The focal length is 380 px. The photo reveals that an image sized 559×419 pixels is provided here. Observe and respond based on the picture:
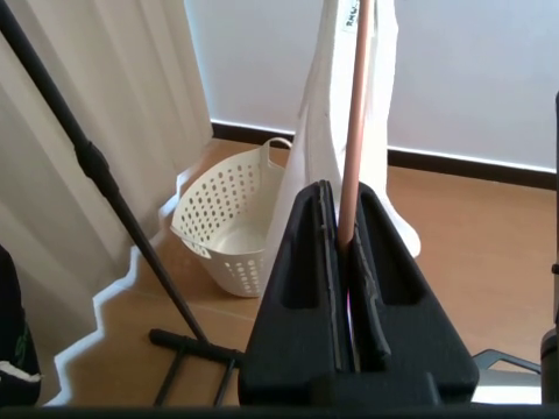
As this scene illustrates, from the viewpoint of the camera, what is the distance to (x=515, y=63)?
1162 millimetres

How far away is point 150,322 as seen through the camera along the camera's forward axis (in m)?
1.279

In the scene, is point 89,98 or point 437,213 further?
point 437,213

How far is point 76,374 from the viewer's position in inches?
47.19

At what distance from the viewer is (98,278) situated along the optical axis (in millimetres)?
1274

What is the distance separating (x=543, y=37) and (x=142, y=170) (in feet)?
4.461

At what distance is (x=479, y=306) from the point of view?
118.8 cm

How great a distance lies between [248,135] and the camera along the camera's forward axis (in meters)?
1.789

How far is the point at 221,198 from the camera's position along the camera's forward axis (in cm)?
133.3

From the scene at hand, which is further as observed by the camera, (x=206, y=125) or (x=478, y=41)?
(x=206, y=125)

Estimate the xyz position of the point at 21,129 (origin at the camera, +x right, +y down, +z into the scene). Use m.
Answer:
(-0.569, -0.177, 0.876)

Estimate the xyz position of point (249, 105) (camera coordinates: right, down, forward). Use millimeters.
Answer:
(-126, -458, 1671)

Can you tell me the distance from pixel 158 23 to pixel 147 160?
45.5 centimetres

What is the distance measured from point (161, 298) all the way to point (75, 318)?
0.879 feet

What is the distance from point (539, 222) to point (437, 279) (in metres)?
0.489

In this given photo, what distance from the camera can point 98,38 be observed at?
1030 millimetres

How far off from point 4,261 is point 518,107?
147.6 centimetres

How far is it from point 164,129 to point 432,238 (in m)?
1.078

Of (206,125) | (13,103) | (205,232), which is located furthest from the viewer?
(206,125)

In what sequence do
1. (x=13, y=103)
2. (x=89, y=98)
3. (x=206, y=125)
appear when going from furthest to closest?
(x=206, y=125)
(x=89, y=98)
(x=13, y=103)

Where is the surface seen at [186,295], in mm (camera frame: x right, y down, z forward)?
(-314, 293, 1327)

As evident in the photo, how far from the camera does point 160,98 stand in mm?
1375

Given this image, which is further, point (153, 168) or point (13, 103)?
point (153, 168)
